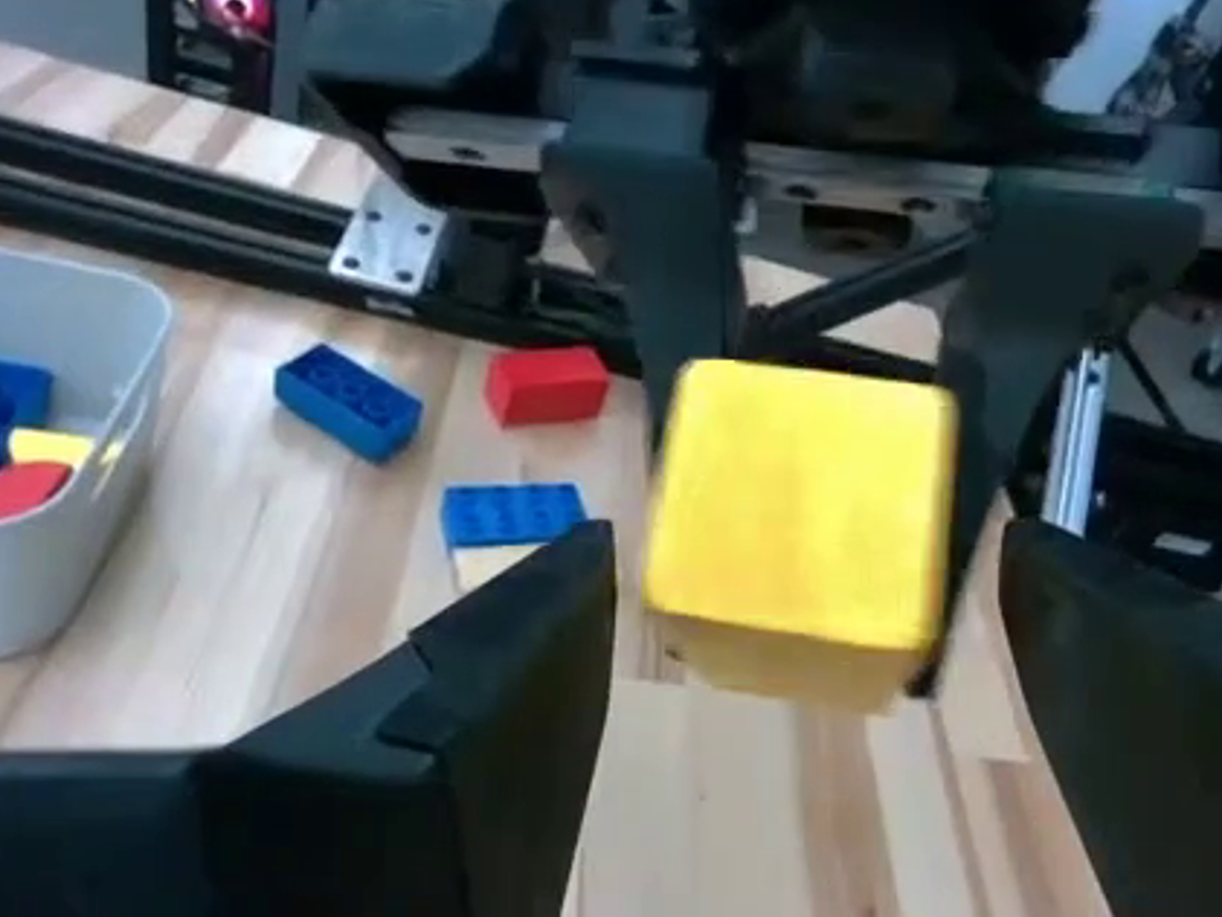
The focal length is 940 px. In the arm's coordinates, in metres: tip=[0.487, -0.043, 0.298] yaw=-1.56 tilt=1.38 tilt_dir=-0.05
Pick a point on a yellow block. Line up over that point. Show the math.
Yellow block: pixel (799, 538)
Going straight down, the gripper lands at: (806, 567)
Offset right in the image ≈ -0.004 m
Offset up in the image ≈ -0.006 m, after correcting for the viewing angle (in raw pixels, the point is above the landing spot)
Image right, in the arm's axes = (cos(yaw), sin(yaw)) = (cos(-1.56), sin(-1.56)) = (0.011, -1.000)
Image up, in the arm's axes = (-sin(yaw), cos(yaw)) = (1.000, 0.011)
Move = offset right × image right + offset up × image up = -0.004 × (0.011, -1.000) + (-0.006) × (1.000, 0.011) = (-0.006, 0.004) m
New position = tip + move = (0.487, -0.043) + (-0.006, 0.004) = (0.481, -0.039) m
Distance to move = √((-0.006)² + 0.004²) = 0.007 m
Lined up before the move (within 0.02 m)? 0.007 < 0.02, so yes
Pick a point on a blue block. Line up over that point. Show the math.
Blue block: pixel (326, 390)
Going straight down, the gripper lands at: (806, 567)
Offset right in the image ≈ -0.144 m
Offset up in the image ≈ 0.315 m
Image right, in the arm's axes = (cos(yaw), sin(yaw)) = (cos(-1.56), sin(-1.56)) = (0.011, -1.000)
Image up, in the arm's axes = (-sin(yaw), cos(yaw)) = (1.000, 0.011)
Move = offset right × image right + offset up × image up = -0.144 × (0.011, -1.000) + 0.315 × (1.000, 0.011) = (0.313, 0.147) m
New position = tip + move = (0.487, -0.043) + (0.313, 0.147) = (0.800, 0.104) m
Distance to move = √(0.313² + 0.147²) = 0.346 m
Lined up before the move (within 0.02 m)? 0.346 ≥ 0.02, so no
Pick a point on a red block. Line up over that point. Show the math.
Red block: pixel (547, 384)
Going straight down, the gripper lands at: (806, 567)
Offset right in the image ≈ -0.042 m
Offset up in the image ≈ 0.355 m
Image right, in the arm's axes = (cos(yaw), sin(yaw)) = (cos(-1.56), sin(-1.56)) = (0.011, -1.000)
Image up, in the arm's axes = (-sin(yaw), cos(yaw)) = (1.000, 0.011)
Move = offset right × image right + offset up × image up = -0.042 × (0.011, -1.000) + 0.355 × (1.000, 0.011) = (0.355, 0.046) m
New position = tip + move = (0.487, -0.043) + (0.355, 0.046) = (0.842, 0.003) m
Distance to move = √(0.355² + 0.046²) = 0.358 m
Lined up before the move (within 0.02 m)? 0.358 ≥ 0.02, so no
